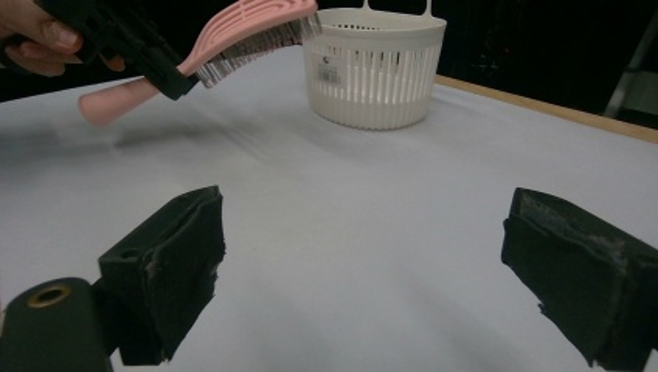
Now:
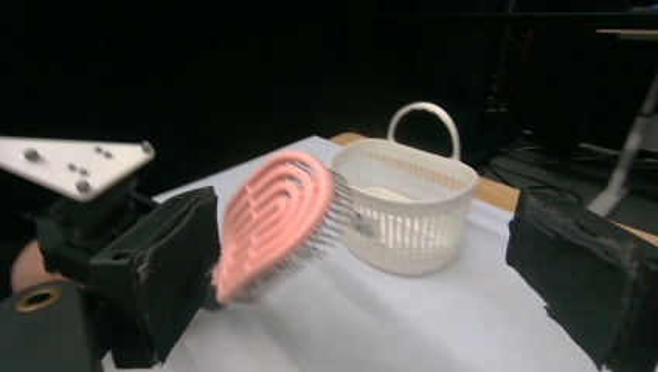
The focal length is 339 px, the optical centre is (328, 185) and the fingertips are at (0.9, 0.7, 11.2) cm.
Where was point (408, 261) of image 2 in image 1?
[373, 112]
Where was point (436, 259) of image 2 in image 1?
[402, 114]
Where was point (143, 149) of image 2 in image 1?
out of view
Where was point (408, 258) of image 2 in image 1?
[373, 108]
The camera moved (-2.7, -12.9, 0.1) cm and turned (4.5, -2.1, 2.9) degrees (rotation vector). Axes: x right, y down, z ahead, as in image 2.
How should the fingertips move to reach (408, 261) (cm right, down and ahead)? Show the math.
Same point in image 1: (373, 112)
Lens distortion: small
Without the rotation = (373, 112) rotated by (-4.5, 2.1, -2.9) degrees = (382, 137)
Shift in y = 137 - 261 = -124 px
Pixels from centre = 137 - 185 = -48 px
Depth = (focal length × move down - pixels from centre × move ahead) / shift = (339 × (-12.9) - (-48) × 0.1) / (-124) = (-4373.1 - (-4.8)) / (-124) = -4368.3 / (-124) = 35.2 cm
Right of the camera = (x - centre x) × depth / focal length = (408 - 328) × 35.2 / 339 = 8.3 cm
Down from the camera = (y - centre y) × depth / focal length = (261 - 185) × 35.2 / 339 = 7.9 cm
From the fingertips = (right, down, depth) - fingertips = (8.3, 7.9, 35.2) - (0.9, 0.7, 11.2) = (7.4, 7.2, 24.0) cm
Would the fingertips close on that exact spot? no
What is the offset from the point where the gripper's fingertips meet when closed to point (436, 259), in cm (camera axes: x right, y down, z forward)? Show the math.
Same point in image 1: (402, 114)
Lens distortion: small
Without the rotation = (402, 114) rotated by (-4.5, 2.1, -2.9) degrees = (411, 137)
Shift in y = 137 - 259 = -122 px
Pixels from centre = 137 - 185 = -48 px
Depth = (focal length × move down - pixels from centre × move ahead) / shift = (339 × (-12.9) - (-48) × 0.1) / (-122) = (-4373.1 - (-4.8)) / (-122) = -4368.3 / (-122) = 35.8 cm
Right of the camera = (x - centre x) × depth / focal length = (436 - 328) × 35.8 / 339 = 11.4 cm
Down from the camera = (y - centre y) × depth / focal length = (259 - 185) × 35.8 / 339 = 7.8 cm
From the fingertips = (right, down, depth) - fingertips = (11.4, 7.8, 35.8) - (0.9, 0.7, 11.2) = (10.5, 7.1, 24.6) cm
Would the fingertips close on that exact spot? no
